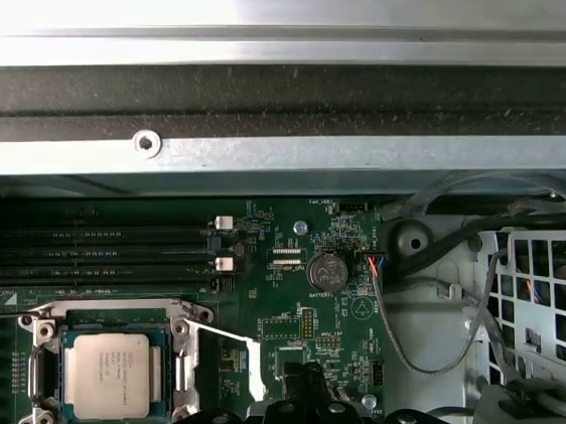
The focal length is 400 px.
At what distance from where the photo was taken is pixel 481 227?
0.232m

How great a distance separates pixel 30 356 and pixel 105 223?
0.253ft

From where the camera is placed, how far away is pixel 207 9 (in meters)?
0.245

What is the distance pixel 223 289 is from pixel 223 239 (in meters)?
0.027

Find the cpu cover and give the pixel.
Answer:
(104, 318)

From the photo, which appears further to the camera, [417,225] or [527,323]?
[417,225]

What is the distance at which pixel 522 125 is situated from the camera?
73mm

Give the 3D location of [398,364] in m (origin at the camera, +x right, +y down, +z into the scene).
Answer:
(0.067, 0.089, 0.231)

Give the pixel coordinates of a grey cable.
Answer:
(396, 342)

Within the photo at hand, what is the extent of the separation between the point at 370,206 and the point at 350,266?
0.113 ft

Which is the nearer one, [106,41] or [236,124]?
[236,124]

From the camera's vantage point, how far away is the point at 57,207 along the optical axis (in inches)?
8.32

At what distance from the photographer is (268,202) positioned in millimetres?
219

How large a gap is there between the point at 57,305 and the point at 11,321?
27 millimetres

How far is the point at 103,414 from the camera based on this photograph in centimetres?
19.9

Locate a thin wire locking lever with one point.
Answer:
(252,368)

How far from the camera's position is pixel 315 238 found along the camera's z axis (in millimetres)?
219

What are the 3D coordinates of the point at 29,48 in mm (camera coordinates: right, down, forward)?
(-155, -100, 240)

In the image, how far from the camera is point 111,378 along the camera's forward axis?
0.200 metres

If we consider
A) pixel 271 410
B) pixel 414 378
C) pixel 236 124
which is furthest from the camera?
pixel 414 378
